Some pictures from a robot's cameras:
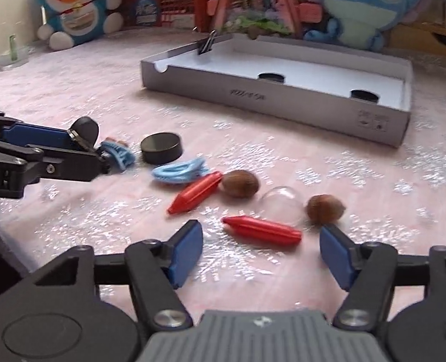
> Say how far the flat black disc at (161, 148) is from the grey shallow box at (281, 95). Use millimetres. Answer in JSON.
{"value_mm": 121}
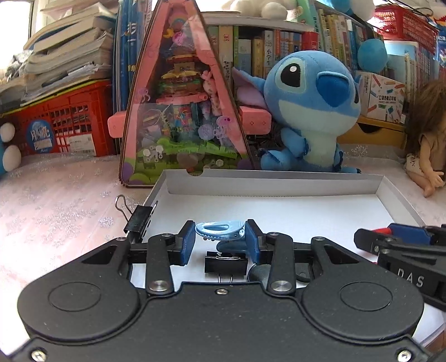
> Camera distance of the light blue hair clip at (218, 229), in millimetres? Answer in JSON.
{"value_mm": 153}
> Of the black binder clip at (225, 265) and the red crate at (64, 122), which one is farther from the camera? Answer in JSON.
{"value": "red crate"}
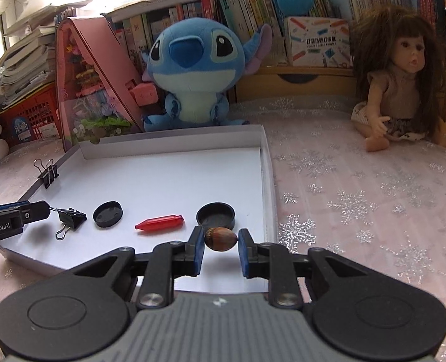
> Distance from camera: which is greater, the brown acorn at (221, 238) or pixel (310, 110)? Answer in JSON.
{"value": "pixel (310, 110)"}
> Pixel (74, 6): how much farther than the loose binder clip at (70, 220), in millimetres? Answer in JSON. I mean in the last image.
{"value_mm": 132}
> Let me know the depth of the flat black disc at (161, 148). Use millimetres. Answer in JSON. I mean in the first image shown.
{"value_mm": 235}
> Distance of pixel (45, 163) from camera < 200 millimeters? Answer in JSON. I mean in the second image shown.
{"value": false}
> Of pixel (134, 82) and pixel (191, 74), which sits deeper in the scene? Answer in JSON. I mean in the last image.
{"value": "pixel (134, 82)"}
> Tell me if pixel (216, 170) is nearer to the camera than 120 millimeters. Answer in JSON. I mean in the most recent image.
{"value": false}
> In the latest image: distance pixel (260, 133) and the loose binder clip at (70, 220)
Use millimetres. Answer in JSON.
{"value_mm": 254}
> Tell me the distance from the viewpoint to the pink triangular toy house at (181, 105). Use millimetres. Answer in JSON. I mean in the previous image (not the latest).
{"value_mm": 239}
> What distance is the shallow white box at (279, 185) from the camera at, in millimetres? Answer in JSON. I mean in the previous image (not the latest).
{"value_mm": 238}
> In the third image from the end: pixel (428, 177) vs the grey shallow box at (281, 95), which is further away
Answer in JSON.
{"value": "grey shallow box at (281, 95)"}
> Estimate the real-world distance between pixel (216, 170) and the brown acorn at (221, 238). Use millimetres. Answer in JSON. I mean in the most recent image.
{"value_mm": 149}
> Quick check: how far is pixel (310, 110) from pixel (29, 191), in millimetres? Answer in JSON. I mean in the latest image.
{"value_mm": 454}
